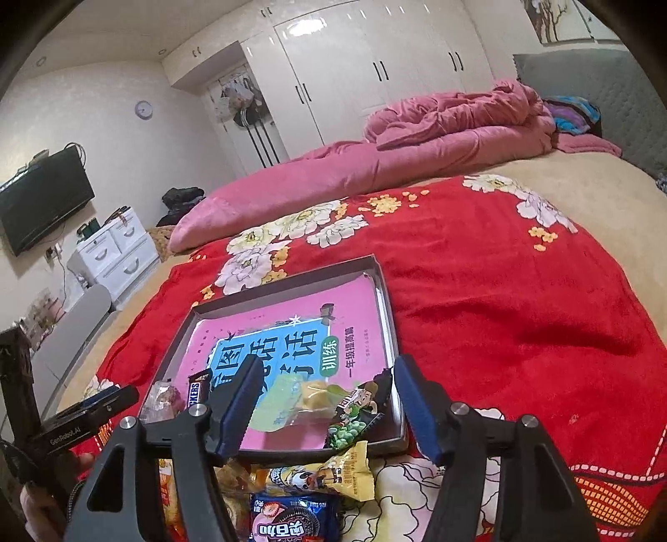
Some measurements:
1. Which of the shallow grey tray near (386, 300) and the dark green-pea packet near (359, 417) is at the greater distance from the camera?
Probably the shallow grey tray.
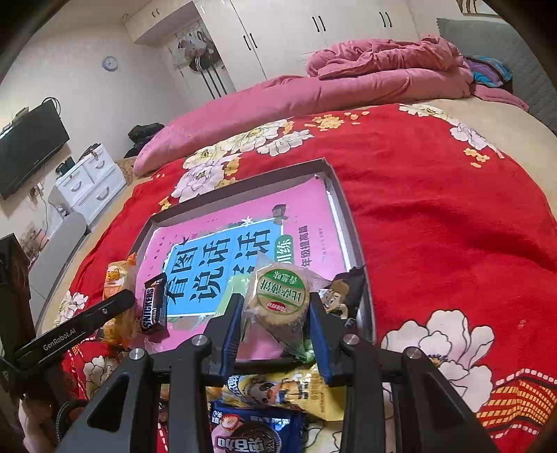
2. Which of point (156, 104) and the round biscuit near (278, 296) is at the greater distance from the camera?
Probably point (156, 104).
